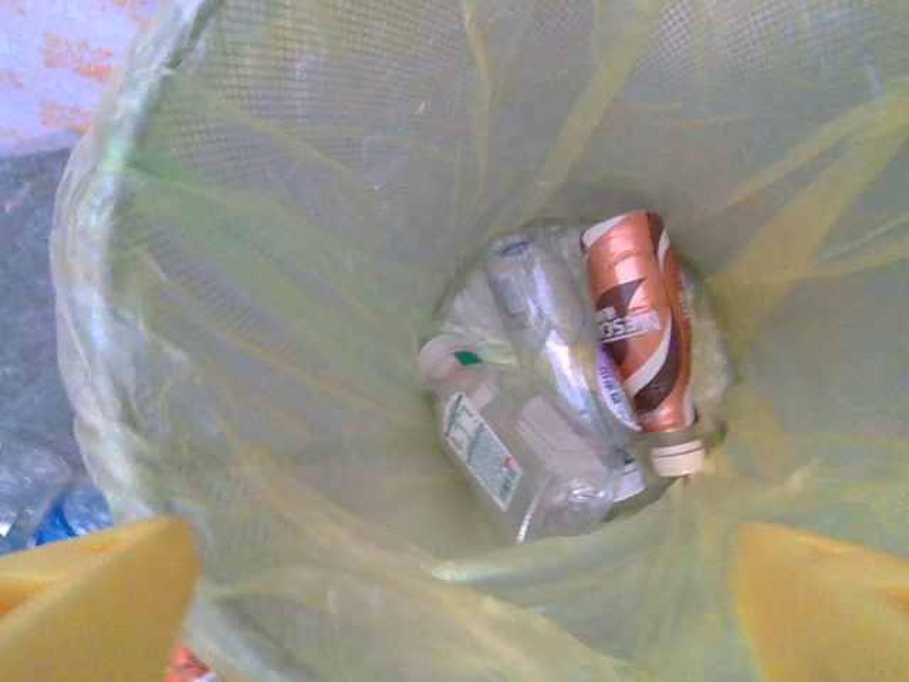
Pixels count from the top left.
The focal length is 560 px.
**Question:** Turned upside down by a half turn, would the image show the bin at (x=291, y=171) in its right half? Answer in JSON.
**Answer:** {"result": "yes"}

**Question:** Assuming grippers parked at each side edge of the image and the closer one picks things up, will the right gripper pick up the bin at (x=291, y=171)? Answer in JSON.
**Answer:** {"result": "no"}

